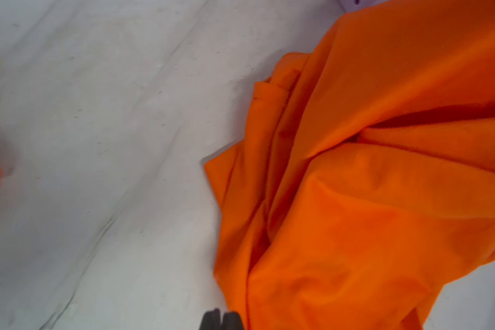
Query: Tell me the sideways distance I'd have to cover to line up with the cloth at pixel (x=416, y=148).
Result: right 110 millimetres
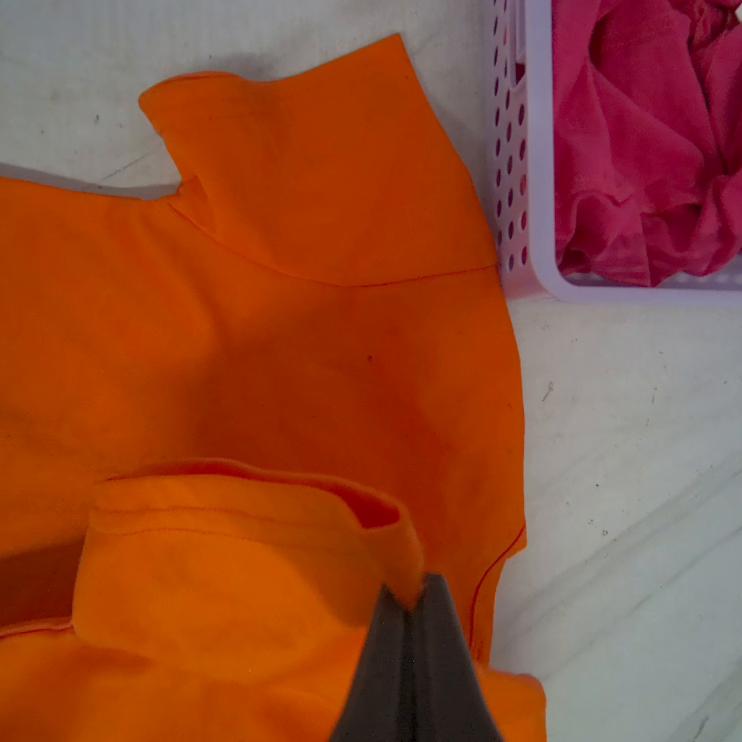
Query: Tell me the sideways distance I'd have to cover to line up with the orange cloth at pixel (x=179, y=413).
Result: left 115 millimetres
